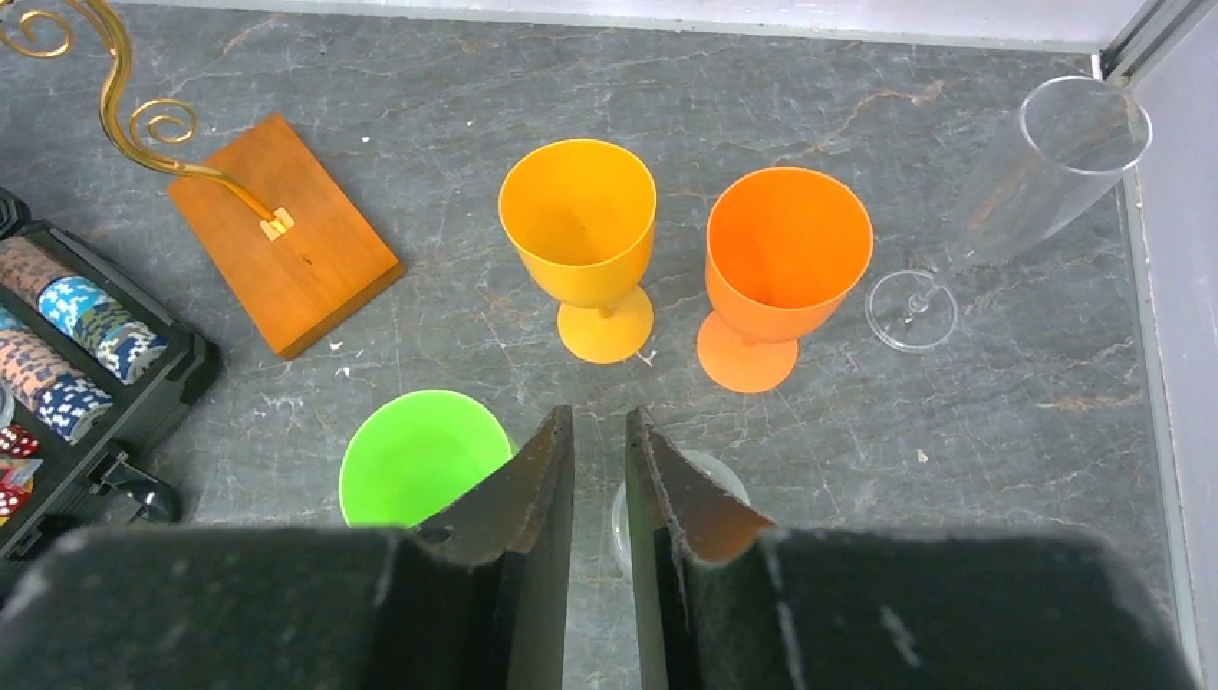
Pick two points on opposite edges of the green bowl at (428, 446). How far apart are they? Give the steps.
Physical size ≈ 8.0 cm
Opposite edges: (342, 509), (483, 405)
Size in the image = √((483 − 342)² + (509 − 405)²) = 175 px
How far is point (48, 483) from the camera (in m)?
0.426
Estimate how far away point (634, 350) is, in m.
0.475
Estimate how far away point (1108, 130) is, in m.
0.278
